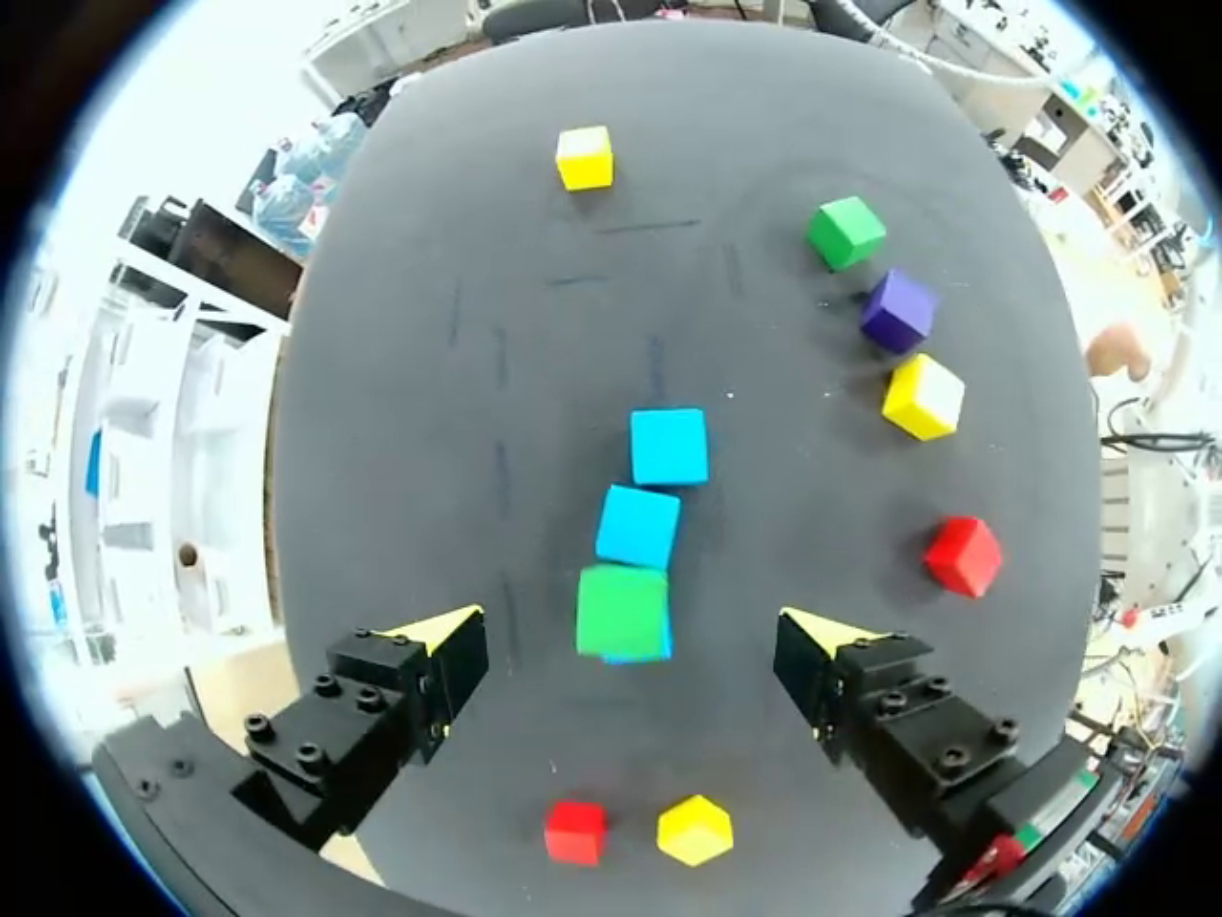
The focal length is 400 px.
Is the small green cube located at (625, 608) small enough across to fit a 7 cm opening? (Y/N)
Y.
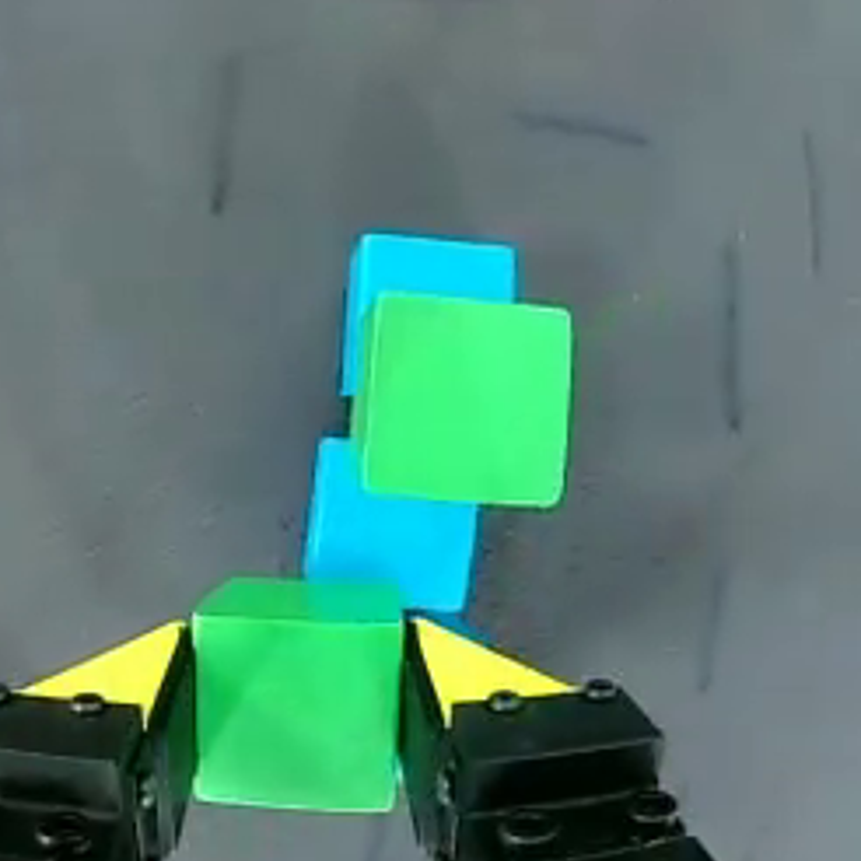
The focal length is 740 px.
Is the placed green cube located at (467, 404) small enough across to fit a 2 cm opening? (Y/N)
N.
